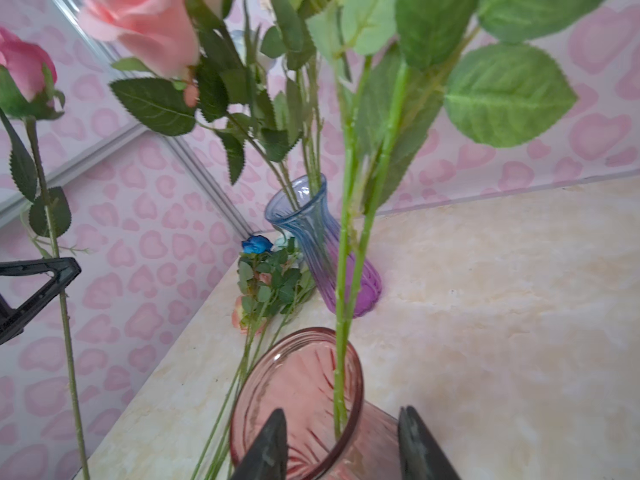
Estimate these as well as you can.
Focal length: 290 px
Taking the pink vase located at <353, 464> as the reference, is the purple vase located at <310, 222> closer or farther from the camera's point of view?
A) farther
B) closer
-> A
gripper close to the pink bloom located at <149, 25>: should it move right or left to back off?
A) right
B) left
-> A
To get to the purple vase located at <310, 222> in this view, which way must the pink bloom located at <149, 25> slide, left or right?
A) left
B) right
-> B
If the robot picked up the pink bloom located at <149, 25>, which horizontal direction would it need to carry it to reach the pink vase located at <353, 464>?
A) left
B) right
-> B
